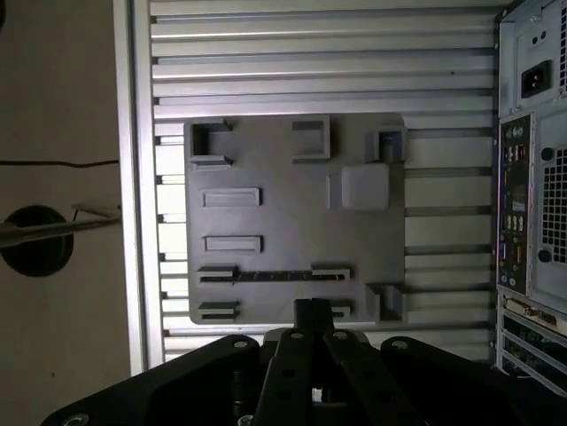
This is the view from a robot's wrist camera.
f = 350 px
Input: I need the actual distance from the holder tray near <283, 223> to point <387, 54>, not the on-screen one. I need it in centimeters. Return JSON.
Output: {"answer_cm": 20}
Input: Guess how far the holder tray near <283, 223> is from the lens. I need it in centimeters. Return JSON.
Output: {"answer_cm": 35}
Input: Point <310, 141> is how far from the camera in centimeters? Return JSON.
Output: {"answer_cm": 34}
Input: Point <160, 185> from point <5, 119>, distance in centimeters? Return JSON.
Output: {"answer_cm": 115}
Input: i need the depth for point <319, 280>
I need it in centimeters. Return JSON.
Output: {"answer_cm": 34}
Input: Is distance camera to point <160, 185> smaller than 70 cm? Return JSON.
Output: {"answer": true}
